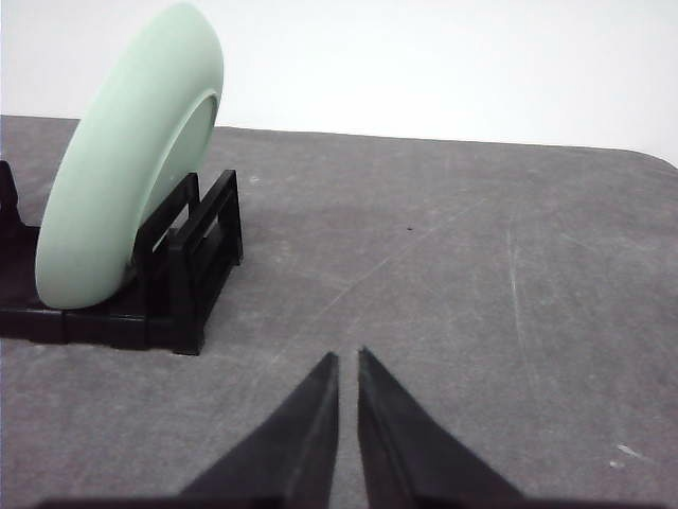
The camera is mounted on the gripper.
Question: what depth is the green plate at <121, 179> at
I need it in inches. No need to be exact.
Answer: approximately 9 in

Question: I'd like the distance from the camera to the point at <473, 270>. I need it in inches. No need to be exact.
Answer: approximately 16 in

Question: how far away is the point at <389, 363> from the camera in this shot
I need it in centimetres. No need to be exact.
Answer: approximately 30 cm

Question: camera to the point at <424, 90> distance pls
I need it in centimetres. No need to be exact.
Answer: approximately 68 cm

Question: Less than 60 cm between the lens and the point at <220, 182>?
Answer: yes

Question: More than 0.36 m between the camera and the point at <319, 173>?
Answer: yes

